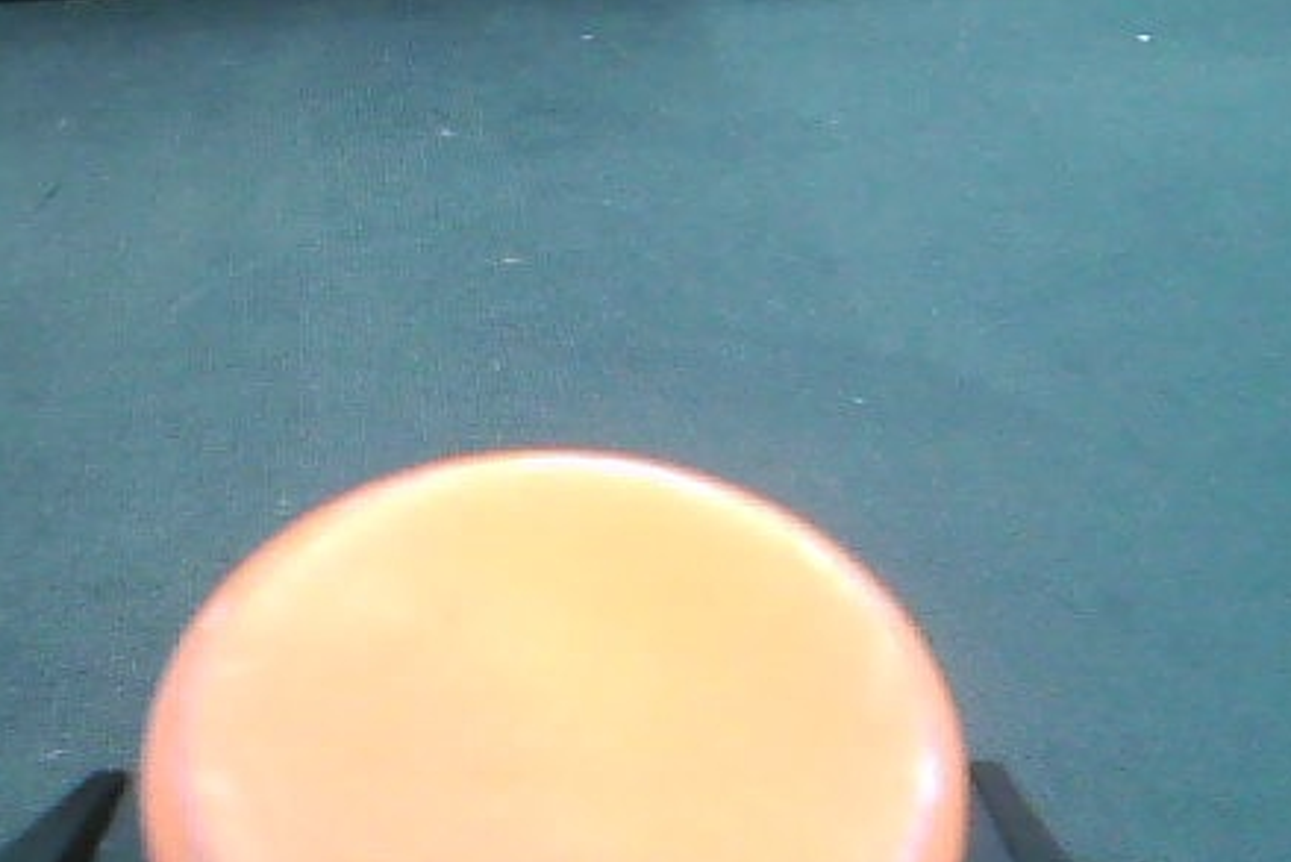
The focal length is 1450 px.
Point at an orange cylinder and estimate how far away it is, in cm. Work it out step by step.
Location: (557, 748)
Opposite edges: (145, 834), (966, 834)
Span in the image = 966 - 145 = 821 px
Real span ≈ 4.6 cm
Distance from the camera = focal length × real span / span in the image = 1450 × 4.6 / 821 = 8.1 cm
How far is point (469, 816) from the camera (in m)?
0.08
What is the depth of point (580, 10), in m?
0.84
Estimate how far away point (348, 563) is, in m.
0.10
